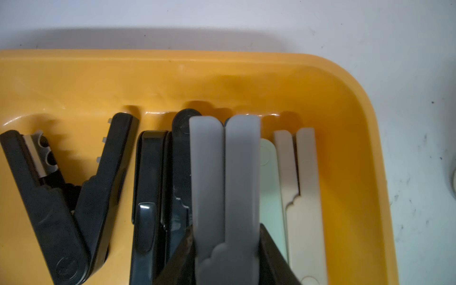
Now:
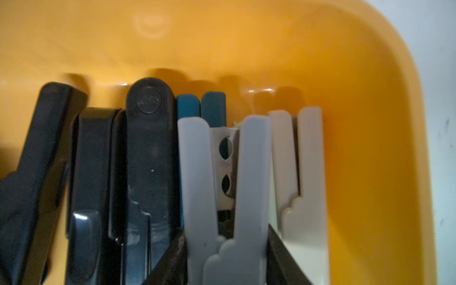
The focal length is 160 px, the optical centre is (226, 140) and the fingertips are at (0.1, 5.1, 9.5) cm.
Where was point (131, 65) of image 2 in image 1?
[172, 99]
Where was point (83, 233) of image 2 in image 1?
[145, 219]
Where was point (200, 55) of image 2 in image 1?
[224, 92]
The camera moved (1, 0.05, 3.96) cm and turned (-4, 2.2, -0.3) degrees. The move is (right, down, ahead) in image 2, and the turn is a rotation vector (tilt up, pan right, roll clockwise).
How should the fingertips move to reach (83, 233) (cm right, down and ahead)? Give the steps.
Same point in image 1: (145, 219)
Lens distortion: small
Without the rotation = (145, 219) rotated by (4, -2.2, 0.3) degrees = (139, 207)
Parallax in x = 139 - 83 = 56 px
Pixels from centre = 139 - 226 = -87 px
Depth = (focal length * move right - pixels from centre * move ahead) / parallax = (160 * 1 - (-87) * 3.96) / 56 = (160 - (-344.52)) / 56 = 504.52 / 56 = 9.0 cm
Right of the camera ≈ -8.1 cm
Down from the camera ≈ 4.9 cm
From the fingertips = (right, down, depth) - fingertips = (-8.1, 4.9, 9.0) - (0.1, 5.1, 9.5) = (-8.2, -0.2, -0.5) cm
Between the fingers? no
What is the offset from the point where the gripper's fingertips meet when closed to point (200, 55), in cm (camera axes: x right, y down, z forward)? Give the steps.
Same point in image 1: (224, 92)
Lens distortion: small, but non-square pixels can throw off triangulation
Estimated depth ≈ 10.2 cm
Right of the camera ≈ -1.7 cm
Down from the camera ≈ -5.0 cm
From the fingertips = (right, down, depth) - fingertips = (-1.7, -5.0, 10.2) - (0.1, 5.1, 9.5) = (-1.8, -10.1, 0.7) cm
Between the fingers? no
